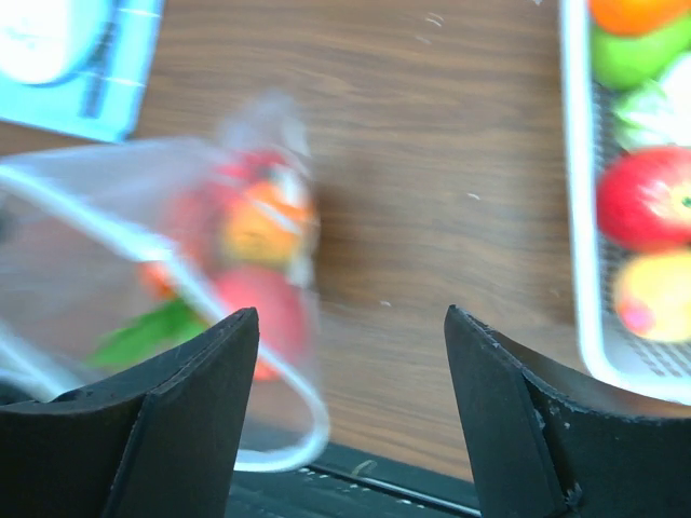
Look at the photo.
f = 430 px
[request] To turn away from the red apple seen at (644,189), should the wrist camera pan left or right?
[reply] left
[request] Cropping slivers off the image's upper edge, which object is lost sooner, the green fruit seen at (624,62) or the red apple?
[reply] the green fruit
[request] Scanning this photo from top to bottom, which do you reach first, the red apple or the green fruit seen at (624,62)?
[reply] the green fruit
